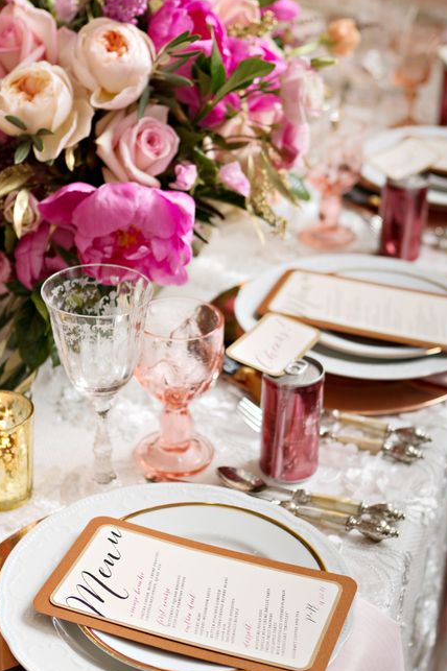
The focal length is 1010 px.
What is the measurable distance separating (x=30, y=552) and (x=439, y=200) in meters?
1.01

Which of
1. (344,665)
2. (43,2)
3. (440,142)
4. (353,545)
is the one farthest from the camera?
(440,142)

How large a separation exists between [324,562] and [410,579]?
13 centimetres

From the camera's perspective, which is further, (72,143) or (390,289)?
(390,289)

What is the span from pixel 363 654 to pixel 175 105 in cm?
62

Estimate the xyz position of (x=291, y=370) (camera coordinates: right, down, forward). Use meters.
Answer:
(0.07, 0.03, 0.99)

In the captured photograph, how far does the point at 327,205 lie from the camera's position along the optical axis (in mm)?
1580

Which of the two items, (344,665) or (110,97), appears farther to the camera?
(110,97)

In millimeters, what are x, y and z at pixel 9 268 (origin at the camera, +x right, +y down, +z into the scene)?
(-240, -75, 1135)

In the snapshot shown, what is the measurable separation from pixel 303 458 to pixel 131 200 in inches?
12.4

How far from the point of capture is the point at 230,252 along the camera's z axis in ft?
5.01

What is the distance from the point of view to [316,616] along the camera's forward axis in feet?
2.57

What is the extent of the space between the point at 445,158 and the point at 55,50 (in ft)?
2.84

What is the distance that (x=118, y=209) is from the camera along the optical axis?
103cm

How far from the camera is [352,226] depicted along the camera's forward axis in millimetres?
1615

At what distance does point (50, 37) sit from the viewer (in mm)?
1098

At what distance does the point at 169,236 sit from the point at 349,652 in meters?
0.47

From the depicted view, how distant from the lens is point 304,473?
1002mm

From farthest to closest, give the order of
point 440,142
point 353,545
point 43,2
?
point 440,142 → point 43,2 → point 353,545

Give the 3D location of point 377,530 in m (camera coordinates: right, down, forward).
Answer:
(0.14, 0.18, 0.93)

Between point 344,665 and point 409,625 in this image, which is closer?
point 344,665

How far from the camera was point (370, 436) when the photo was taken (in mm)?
1087

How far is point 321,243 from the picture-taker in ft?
5.10
